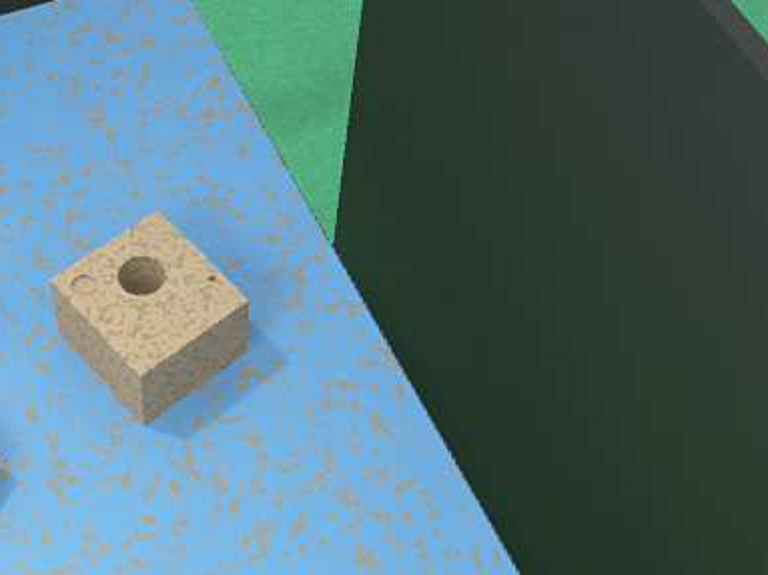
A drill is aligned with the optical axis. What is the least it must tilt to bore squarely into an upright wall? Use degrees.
56 degrees

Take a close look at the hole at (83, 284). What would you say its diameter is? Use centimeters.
1.8 centimeters

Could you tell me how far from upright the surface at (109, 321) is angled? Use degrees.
89 degrees

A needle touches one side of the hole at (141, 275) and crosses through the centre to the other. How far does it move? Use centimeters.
3.4 centimeters

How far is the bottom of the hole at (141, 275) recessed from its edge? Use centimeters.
4.1 centimeters

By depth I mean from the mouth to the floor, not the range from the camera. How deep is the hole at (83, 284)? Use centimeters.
0.4 centimeters

